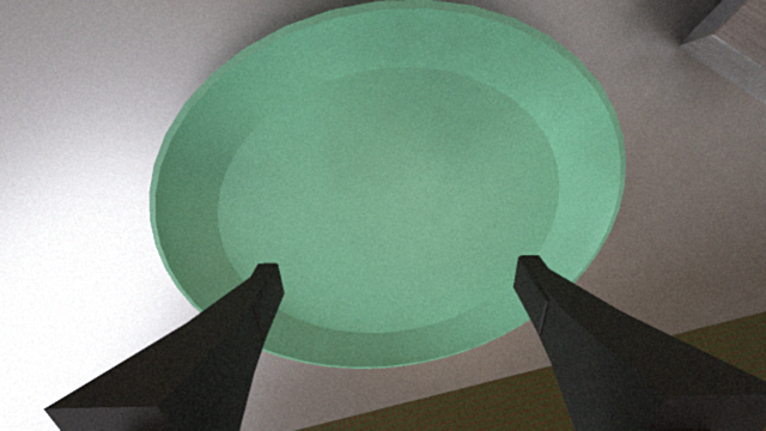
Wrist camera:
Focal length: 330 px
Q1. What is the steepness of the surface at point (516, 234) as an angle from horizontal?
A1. 0 degrees

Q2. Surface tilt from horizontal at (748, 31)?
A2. 35 degrees

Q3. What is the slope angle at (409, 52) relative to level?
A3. 31 degrees

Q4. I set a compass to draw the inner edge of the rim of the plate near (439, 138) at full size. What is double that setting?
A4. 0.206 m

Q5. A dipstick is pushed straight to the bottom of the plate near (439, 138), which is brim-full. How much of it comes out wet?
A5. 0.013 m

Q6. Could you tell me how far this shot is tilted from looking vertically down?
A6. 39 degrees

